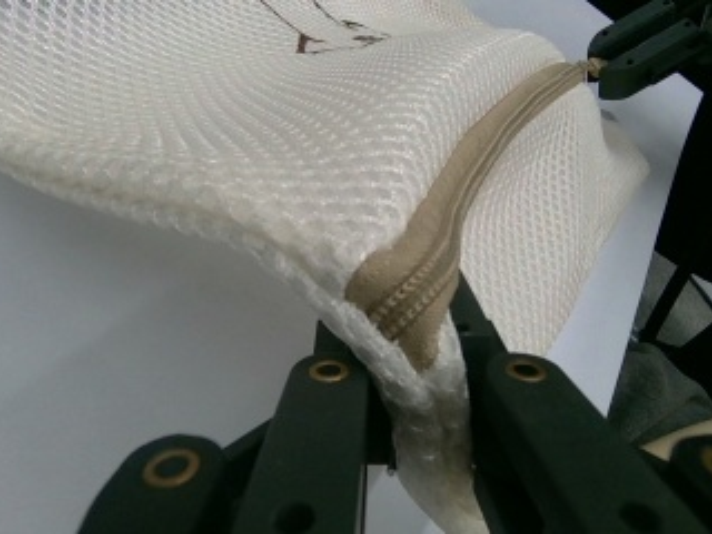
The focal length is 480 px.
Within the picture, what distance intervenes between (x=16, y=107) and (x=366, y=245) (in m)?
0.081

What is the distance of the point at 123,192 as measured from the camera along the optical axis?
3.27 inches

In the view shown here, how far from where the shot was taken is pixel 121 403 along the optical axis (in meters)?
0.113

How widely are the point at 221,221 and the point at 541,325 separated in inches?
4.37

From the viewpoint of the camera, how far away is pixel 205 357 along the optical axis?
129mm

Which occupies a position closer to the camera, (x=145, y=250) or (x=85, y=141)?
(x=85, y=141)

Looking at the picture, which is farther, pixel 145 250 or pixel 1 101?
pixel 145 250

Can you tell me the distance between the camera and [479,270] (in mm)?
140

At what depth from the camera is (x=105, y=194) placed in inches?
3.32

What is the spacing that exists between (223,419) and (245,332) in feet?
0.085

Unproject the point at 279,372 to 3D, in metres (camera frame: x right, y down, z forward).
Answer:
(-0.022, 0.030, 0.135)

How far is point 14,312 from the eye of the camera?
0.115 m

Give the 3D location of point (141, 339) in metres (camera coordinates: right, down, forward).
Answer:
(-0.056, 0.019, 0.124)

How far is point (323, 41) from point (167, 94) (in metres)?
0.100

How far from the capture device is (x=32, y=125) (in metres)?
0.097

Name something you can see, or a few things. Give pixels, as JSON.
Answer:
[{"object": "zipper tape", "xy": [421, 285]}]

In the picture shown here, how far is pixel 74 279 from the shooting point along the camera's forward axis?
12.6cm

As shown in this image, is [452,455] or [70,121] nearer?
[452,455]
